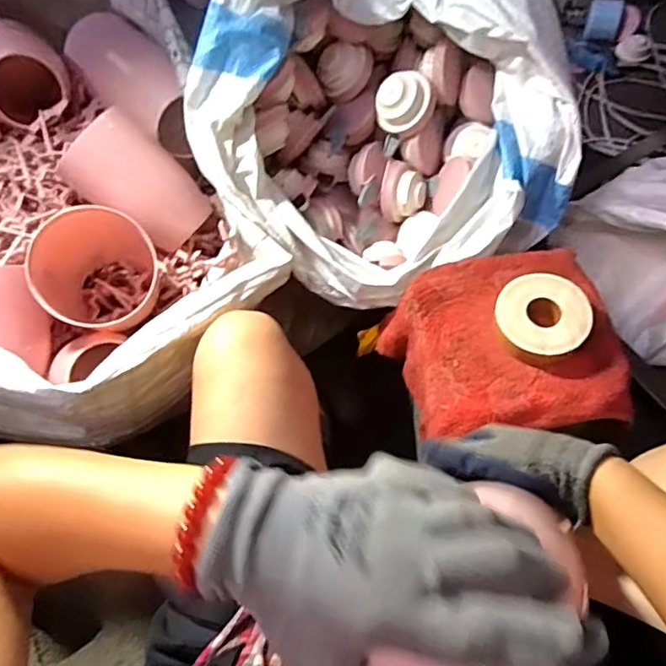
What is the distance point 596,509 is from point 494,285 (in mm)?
320

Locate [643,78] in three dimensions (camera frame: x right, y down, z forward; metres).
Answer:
(0.776, -0.633, 1.322)

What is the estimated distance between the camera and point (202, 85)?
2.145ft

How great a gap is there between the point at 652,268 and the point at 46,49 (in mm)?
1124

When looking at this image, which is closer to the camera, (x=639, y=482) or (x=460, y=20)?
(x=639, y=482)

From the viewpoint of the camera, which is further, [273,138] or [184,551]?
[273,138]

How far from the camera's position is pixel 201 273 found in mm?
799

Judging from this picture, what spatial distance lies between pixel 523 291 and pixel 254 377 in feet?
1.015

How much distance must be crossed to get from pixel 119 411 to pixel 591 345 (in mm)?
551

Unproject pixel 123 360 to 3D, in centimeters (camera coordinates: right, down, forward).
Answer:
(-22.0, 3.0, 56.8)

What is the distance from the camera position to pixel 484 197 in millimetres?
716

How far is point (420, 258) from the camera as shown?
0.685 meters

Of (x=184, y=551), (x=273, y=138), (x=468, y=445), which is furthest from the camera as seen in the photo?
(x=273, y=138)

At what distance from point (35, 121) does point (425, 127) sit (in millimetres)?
588

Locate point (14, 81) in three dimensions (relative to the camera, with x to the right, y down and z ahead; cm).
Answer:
(-47.3, -37.3, 82.4)

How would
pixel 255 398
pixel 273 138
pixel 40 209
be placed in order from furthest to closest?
pixel 40 209 > pixel 273 138 > pixel 255 398

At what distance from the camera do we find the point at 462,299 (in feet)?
2.052

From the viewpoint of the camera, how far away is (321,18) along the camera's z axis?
0.715 metres

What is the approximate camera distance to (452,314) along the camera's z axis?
0.618m

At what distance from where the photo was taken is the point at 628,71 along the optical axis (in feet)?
4.365

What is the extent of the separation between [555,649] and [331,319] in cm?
87.9

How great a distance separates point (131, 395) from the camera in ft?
2.045

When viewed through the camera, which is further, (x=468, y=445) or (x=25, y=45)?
(x=25, y=45)
